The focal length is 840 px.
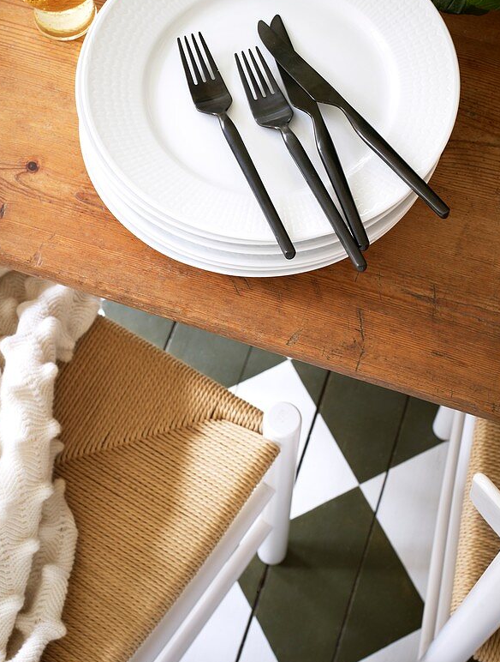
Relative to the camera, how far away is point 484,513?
30.6 inches

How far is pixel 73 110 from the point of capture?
0.79 m

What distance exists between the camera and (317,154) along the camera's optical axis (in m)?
0.72

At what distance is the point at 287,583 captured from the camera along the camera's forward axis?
54.6 inches

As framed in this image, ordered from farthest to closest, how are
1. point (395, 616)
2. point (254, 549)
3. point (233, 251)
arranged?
point (395, 616) > point (254, 549) > point (233, 251)

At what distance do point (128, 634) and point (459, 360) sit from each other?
43cm

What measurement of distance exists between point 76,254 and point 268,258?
172 mm

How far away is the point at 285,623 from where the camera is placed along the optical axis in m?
1.36

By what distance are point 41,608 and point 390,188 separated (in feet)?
1.64

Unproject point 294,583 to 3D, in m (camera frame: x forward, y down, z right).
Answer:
(1.39, 0.41, 0.07)

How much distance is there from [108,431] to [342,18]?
49 cm

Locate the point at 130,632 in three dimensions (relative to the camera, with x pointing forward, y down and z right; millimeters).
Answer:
(844, 299, -119)

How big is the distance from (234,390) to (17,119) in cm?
81

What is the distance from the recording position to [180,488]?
90 centimetres

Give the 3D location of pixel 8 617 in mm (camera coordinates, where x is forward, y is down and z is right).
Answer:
(757, 256, -216)

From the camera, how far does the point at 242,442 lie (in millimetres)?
918

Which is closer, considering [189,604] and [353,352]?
[353,352]

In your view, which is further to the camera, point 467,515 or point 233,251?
point 467,515

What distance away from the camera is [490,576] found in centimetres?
79

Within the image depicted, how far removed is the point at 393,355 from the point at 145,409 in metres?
0.33

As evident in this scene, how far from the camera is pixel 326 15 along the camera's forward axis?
2.55ft

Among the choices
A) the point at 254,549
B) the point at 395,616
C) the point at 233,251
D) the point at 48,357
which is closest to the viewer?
the point at 233,251

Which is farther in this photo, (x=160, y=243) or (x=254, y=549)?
(x=254, y=549)
